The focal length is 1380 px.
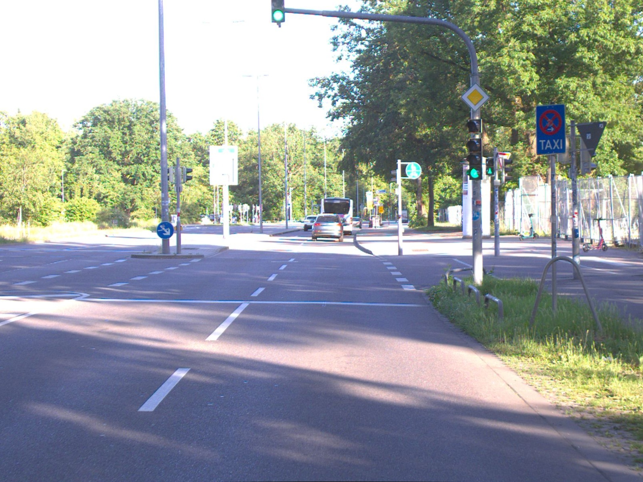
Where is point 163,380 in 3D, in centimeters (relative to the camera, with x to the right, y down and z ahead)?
(-144, 127, 1259)

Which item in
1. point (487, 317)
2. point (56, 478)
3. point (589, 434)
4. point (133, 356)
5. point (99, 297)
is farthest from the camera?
point (99, 297)

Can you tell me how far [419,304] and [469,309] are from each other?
152 inches

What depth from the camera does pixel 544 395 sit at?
1187 centimetres

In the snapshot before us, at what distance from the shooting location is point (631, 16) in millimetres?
71467

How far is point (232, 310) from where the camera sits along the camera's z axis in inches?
841

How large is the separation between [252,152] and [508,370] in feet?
204

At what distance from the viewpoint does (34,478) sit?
7903 millimetres

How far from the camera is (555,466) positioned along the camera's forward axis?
8.58 m

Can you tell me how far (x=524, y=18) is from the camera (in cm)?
7370

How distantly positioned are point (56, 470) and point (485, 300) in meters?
13.7

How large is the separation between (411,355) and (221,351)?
2095 millimetres

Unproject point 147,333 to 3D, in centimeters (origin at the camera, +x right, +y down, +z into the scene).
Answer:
(-220, 116, 1742)

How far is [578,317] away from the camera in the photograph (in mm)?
16635

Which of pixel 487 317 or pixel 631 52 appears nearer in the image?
pixel 487 317

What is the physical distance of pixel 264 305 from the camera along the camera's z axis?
2256 cm

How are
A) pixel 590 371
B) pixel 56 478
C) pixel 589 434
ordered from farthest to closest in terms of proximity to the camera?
pixel 590 371 → pixel 589 434 → pixel 56 478

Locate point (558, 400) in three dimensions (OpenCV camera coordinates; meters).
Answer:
(1.99, 1.33, 11.56)

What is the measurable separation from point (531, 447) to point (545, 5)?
67.9m

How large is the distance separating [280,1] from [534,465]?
1942 centimetres

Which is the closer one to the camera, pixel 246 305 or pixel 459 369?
pixel 459 369

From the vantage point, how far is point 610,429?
996 centimetres
